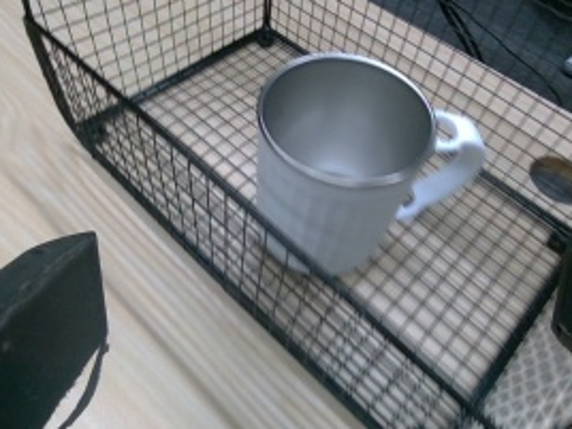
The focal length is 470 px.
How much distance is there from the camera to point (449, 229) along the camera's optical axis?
0.32 m

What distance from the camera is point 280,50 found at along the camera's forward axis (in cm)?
41.8

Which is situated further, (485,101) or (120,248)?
(485,101)

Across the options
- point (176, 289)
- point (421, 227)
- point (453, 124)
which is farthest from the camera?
point (421, 227)

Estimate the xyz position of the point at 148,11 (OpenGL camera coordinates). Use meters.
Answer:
(-0.128, 0.189, -0.430)

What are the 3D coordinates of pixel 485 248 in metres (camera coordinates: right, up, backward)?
(0.137, -0.023, -0.317)

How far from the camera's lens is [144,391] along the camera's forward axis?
0.25 meters

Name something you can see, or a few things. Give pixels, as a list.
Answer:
- black wire basket (156,161)
- metal mug (346,161)

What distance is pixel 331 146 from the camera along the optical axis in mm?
280

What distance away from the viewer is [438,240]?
0.32 metres

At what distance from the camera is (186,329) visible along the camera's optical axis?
0.27 metres

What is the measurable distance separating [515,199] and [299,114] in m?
0.18

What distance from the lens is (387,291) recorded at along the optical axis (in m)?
0.29

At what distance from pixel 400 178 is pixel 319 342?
111mm

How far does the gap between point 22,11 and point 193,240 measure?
29.4 cm

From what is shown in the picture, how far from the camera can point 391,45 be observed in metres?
0.43

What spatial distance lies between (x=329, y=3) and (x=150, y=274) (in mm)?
337

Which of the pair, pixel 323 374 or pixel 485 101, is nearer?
pixel 323 374
